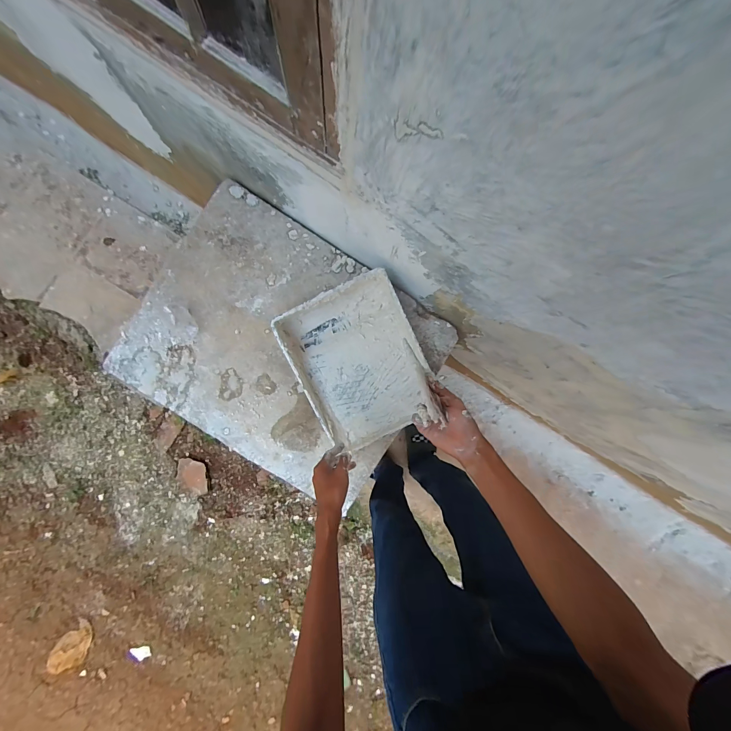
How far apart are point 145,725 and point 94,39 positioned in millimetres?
2274

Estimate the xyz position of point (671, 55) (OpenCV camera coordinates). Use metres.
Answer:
(0.190, -0.193, 0.202)

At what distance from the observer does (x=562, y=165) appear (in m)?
0.307

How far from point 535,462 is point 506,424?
0.682ft

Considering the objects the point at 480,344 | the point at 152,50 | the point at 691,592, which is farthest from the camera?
the point at 691,592

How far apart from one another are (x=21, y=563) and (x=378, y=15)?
212.0 centimetres

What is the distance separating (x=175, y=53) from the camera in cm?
49.8

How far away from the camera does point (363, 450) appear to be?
2.642 ft

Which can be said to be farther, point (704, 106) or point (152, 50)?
point (152, 50)

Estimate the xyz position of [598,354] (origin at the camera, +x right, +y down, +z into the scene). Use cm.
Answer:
(41.2, -1.9, 57.4)

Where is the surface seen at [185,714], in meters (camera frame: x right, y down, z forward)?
(-0.755, 1.465, 1.362)

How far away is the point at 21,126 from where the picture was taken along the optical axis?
125.9 cm

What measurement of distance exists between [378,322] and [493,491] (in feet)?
1.477

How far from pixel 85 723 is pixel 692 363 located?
239.0 centimetres

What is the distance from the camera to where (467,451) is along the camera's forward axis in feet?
1.537

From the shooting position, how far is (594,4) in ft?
0.658

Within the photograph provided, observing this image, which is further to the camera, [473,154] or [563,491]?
[563,491]

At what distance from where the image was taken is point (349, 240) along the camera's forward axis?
0.740 metres

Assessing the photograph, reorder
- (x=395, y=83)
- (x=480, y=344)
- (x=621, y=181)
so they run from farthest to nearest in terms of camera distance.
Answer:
(x=480, y=344), (x=395, y=83), (x=621, y=181)

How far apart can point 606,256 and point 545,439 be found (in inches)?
45.40

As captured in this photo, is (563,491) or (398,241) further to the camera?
(563,491)

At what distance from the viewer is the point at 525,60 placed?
0.248 metres

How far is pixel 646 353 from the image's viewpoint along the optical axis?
49.9 cm
